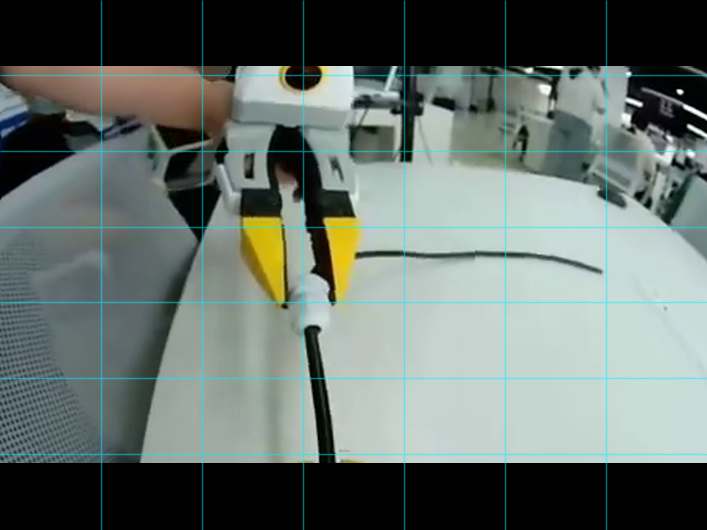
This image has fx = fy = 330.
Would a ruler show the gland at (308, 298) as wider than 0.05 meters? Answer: no
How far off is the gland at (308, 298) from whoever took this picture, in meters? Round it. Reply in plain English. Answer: The gland at (308, 298) lies at roughly 0.16 meters from the camera.
